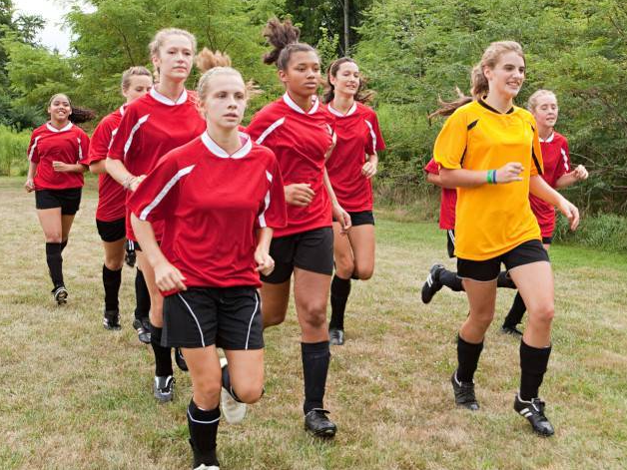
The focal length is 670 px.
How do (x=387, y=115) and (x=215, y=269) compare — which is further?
(x=387, y=115)

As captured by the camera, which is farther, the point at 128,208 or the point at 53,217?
the point at 53,217

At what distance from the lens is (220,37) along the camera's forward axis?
21849 millimetres

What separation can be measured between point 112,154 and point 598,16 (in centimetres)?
1088

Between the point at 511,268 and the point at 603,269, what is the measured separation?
744cm

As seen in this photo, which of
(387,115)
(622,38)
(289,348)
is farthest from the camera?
(387,115)

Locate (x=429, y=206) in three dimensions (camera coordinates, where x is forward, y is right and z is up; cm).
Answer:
(1860, 324, 81)

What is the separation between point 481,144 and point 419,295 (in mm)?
4619

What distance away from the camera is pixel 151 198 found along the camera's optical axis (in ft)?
11.2

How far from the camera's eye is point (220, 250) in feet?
11.3

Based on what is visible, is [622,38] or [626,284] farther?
[622,38]

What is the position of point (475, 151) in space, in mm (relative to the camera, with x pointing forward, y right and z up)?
(4216, 1026, 530)

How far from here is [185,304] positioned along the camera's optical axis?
3.42 metres

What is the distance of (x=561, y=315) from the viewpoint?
7580 mm

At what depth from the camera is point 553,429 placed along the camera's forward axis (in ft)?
13.7

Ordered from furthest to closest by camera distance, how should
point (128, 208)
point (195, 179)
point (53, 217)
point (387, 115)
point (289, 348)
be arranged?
1. point (387, 115)
2. point (53, 217)
3. point (289, 348)
4. point (128, 208)
5. point (195, 179)

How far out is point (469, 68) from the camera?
16110mm

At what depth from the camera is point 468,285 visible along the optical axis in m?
4.37

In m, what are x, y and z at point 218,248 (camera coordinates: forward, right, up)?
(3.45, -0.49, -0.07)

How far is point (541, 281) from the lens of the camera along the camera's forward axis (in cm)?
405

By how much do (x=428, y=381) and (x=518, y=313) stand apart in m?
1.88

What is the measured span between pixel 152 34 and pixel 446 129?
19.9 m

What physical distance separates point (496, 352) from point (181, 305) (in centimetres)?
356
